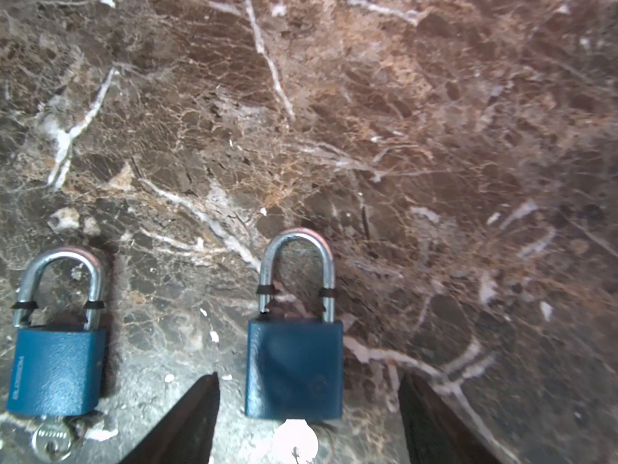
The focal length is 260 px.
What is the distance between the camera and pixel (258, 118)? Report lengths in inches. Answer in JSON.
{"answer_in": 5.7}

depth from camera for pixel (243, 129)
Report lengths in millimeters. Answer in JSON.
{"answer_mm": 145}

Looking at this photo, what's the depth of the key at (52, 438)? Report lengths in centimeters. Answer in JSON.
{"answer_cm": 11.7}

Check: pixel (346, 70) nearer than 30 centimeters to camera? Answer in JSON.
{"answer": true}

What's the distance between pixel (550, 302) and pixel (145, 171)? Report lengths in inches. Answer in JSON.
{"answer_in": 8.7}

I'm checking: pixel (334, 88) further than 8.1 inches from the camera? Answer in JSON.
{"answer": false}

